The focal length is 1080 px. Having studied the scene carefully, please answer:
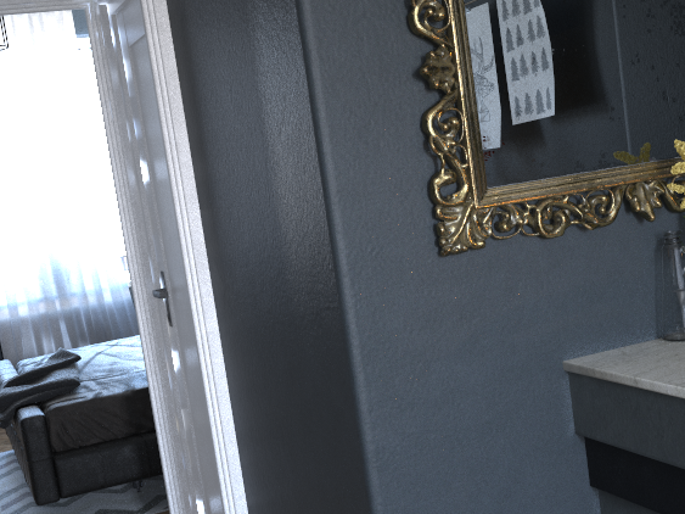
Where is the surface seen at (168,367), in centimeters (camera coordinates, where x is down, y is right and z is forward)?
(42, -67, 414)

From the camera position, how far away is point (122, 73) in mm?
4016

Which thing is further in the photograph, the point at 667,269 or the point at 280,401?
the point at 280,401

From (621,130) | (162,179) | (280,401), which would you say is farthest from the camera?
(162,179)

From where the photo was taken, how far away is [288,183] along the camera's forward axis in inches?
95.3

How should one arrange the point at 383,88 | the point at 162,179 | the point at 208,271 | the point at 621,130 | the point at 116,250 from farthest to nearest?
1. the point at 116,250
2. the point at 162,179
3. the point at 208,271
4. the point at 621,130
5. the point at 383,88

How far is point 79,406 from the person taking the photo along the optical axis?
499cm

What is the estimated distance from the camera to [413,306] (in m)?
2.28

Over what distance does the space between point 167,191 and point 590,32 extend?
1797mm

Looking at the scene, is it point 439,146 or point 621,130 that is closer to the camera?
point 439,146

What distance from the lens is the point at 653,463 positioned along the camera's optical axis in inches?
87.3

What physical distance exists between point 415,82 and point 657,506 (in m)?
1.02

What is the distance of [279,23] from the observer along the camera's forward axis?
7.56 ft

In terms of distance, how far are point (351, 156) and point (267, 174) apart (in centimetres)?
39

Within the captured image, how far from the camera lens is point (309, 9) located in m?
2.18

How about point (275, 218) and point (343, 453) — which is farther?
point (275, 218)

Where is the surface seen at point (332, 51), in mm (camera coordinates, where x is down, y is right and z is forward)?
(-415, -19, 2201)

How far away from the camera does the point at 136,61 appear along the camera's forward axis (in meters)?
3.85

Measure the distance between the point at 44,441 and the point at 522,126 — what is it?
3.21 meters

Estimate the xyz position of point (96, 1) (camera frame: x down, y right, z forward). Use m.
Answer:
(-0.94, -0.91, 4.04)

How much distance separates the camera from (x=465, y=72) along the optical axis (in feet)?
7.46

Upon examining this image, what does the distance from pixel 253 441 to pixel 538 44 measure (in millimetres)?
1421

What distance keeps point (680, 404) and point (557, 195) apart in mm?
546
